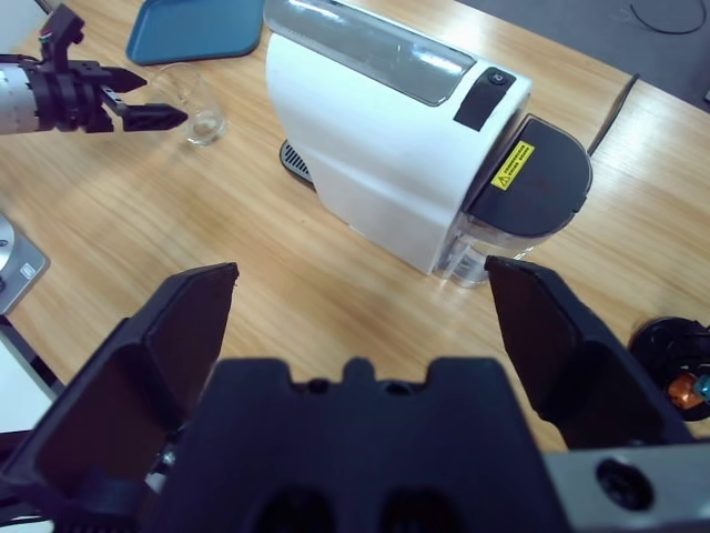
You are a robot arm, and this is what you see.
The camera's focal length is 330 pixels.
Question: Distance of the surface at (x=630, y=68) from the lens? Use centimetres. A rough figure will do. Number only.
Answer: 134

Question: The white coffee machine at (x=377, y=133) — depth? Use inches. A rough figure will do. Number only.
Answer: 10

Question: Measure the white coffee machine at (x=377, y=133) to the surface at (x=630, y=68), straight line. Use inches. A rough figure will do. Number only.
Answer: 69

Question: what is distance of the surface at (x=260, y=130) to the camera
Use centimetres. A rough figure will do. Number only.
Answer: 49

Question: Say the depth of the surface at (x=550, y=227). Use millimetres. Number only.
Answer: 241

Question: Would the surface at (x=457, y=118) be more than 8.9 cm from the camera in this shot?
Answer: yes

